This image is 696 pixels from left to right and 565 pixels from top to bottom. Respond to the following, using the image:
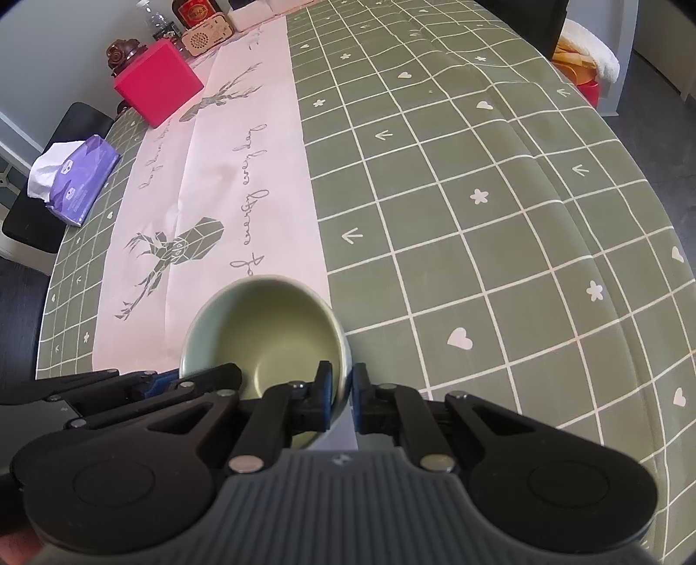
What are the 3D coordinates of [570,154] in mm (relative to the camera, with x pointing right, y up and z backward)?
(190, 116, -206)

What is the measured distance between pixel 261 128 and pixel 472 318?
30.3cm

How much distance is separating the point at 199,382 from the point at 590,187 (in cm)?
29.6

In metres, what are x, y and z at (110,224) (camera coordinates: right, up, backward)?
(-0.337, 0.100, -0.381)

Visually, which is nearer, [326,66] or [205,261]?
[205,261]

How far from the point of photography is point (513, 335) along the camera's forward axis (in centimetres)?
17.9

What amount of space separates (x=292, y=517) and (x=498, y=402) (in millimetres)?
163

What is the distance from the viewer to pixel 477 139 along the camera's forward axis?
0.237m

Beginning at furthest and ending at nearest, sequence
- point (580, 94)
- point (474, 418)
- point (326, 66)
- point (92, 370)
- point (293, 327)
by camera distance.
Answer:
point (326, 66) → point (92, 370) → point (580, 94) → point (293, 327) → point (474, 418)

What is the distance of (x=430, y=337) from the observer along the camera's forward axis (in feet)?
0.642

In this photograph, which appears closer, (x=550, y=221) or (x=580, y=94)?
(x=550, y=221)

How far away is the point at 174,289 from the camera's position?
11.07 inches

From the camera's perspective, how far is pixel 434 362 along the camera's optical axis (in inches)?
7.47

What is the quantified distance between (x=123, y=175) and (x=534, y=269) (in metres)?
0.575

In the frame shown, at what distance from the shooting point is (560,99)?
8.88 inches

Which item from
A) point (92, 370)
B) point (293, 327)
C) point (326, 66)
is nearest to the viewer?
point (293, 327)

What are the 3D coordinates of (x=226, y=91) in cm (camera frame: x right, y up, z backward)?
(-18.0, 31.3, -41.3)

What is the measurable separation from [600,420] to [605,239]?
0.126 metres

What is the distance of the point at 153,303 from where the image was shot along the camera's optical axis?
28.5 cm

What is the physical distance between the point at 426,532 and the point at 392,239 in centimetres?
20.5

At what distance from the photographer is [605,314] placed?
0.161 m

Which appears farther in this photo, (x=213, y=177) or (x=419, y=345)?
(x=213, y=177)

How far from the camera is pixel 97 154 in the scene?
16.38 inches
